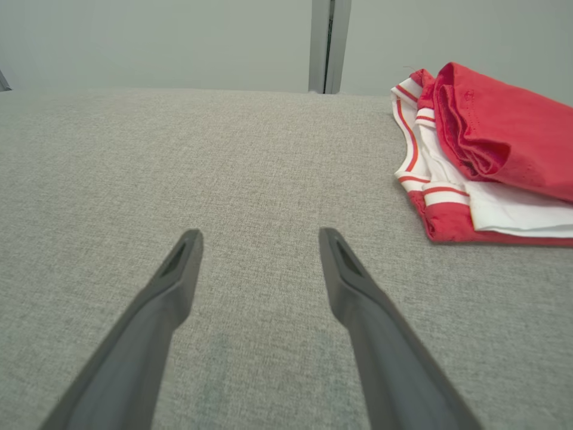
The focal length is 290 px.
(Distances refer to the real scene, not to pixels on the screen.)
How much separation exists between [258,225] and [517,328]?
0.141m

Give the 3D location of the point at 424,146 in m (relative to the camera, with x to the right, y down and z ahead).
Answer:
(0.108, -0.054, 0.247)

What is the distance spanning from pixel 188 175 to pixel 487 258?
203 millimetres

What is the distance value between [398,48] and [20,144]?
0.682 metres

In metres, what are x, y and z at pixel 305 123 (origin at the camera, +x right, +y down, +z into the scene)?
(0.019, -0.089, 0.294)

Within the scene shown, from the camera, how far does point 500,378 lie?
13.5 centimetres

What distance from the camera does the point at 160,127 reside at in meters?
0.289

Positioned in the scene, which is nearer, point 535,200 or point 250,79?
point 535,200

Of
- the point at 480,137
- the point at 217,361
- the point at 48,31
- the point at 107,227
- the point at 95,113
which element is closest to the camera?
the point at 217,361

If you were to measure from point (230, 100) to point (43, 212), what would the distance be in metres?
0.235

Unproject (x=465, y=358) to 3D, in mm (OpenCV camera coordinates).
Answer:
(79, 64, 140)

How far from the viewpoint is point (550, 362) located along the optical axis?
0.140 meters

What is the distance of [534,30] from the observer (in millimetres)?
579

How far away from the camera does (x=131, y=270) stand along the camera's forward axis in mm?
164

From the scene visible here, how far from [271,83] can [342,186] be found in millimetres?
594

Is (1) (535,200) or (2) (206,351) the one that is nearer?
(2) (206,351)

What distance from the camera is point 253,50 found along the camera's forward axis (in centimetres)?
67.9

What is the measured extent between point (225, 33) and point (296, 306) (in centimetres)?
70.7

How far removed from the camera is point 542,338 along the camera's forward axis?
5.79 inches

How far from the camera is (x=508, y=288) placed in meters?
0.165

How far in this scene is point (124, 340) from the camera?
62 mm

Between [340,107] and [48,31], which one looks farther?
[48,31]

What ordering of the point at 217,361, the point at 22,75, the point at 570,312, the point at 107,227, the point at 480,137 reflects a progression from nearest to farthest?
the point at 217,361 → the point at 570,312 → the point at 107,227 → the point at 480,137 → the point at 22,75
